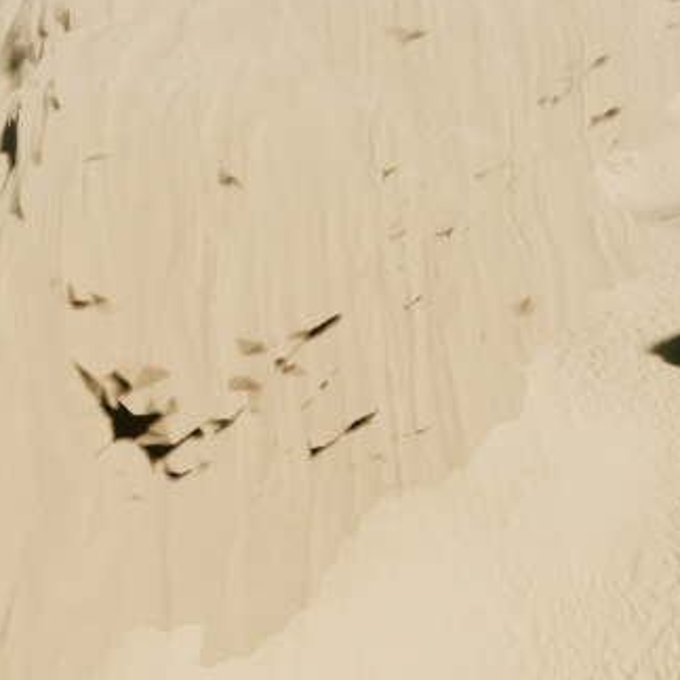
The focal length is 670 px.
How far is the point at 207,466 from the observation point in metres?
14.4

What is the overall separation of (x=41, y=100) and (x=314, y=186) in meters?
7.17

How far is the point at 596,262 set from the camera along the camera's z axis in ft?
86.5

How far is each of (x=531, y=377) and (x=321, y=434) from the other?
375 inches

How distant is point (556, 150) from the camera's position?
3330 cm

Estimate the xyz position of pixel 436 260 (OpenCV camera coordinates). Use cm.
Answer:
(246, -224, 1884)

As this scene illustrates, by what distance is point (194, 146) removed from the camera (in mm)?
13809

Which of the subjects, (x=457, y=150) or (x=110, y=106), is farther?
(x=457, y=150)

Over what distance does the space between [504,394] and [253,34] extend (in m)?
13.1

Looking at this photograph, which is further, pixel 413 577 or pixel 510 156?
pixel 510 156

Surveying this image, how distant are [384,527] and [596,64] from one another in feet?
87.8

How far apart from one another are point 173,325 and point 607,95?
28.8 m

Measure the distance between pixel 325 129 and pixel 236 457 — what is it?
7431 mm

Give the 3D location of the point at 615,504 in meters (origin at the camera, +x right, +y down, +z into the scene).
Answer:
(6.49, 3.87, 18.67)

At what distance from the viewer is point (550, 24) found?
32828mm

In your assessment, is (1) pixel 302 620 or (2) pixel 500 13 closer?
(1) pixel 302 620

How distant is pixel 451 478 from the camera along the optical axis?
18.2 meters

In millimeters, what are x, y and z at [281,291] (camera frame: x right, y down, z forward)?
(-1252, -1006, 13535)

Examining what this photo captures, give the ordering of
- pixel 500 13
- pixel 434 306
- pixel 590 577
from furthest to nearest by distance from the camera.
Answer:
pixel 500 13 > pixel 434 306 > pixel 590 577

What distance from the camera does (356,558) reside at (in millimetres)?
15686

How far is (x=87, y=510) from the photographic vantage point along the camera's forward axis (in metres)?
13.6

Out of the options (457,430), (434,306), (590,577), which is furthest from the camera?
(434,306)

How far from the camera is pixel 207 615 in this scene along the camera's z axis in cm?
1349
